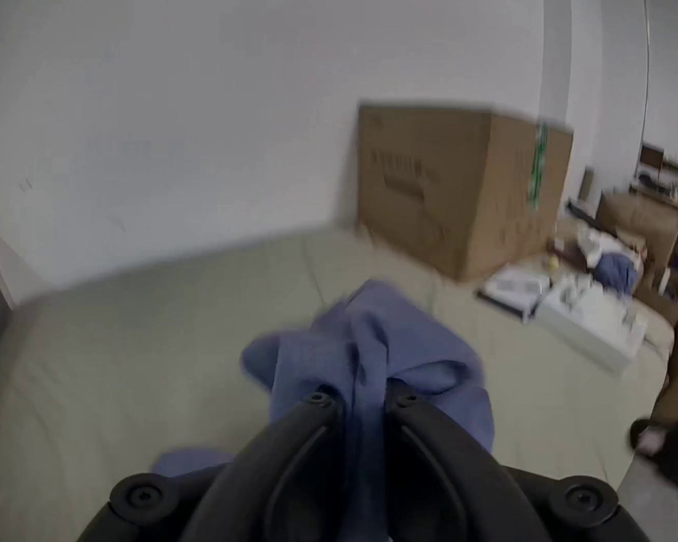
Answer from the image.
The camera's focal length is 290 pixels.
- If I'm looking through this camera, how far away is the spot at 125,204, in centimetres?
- 79.4 cm
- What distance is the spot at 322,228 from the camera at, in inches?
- 46.3 in
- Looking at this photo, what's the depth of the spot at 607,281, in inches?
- 28.1 in
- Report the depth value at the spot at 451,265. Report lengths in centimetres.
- 77.4 cm
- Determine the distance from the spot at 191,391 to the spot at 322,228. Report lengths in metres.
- 0.828 m
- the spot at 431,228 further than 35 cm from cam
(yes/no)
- yes
